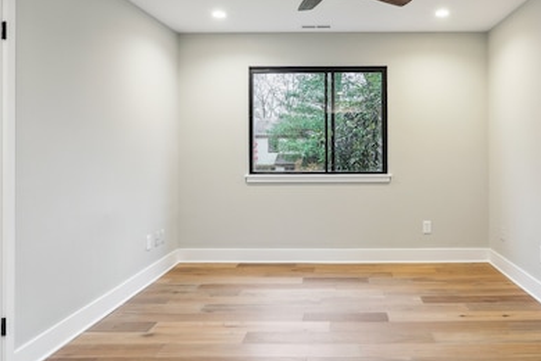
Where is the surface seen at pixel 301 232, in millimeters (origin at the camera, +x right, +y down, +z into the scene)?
(344, 539, 4511)

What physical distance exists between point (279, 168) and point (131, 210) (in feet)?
5.10

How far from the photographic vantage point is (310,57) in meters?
4.38

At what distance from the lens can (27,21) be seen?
2.47 meters

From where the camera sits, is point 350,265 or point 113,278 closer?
point 113,278

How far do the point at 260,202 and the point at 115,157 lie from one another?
159 centimetres

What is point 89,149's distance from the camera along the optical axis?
10.2 feet

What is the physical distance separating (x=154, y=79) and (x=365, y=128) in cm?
212

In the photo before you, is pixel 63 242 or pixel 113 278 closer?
pixel 63 242

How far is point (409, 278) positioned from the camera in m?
3.83

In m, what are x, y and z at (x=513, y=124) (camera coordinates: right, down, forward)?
(2.17, -0.50, 3.56)

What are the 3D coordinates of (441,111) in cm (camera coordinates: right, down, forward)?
(178, -71, 422)

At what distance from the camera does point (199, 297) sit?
3579mm

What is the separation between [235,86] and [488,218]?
2.98 meters

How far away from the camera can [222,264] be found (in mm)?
4559

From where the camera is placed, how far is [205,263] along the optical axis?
462cm

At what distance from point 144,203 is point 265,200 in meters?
1.20

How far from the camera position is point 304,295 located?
3.51m

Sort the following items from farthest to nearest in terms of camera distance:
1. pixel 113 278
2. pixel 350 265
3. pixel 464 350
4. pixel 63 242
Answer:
pixel 350 265, pixel 113 278, pixel 63 242, pixel 464 350

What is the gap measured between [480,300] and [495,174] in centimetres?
143

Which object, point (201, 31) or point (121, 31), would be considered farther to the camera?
point (201, 31)

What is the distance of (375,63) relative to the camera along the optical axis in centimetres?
428

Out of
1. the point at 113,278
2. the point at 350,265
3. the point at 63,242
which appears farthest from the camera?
the point at 350,265
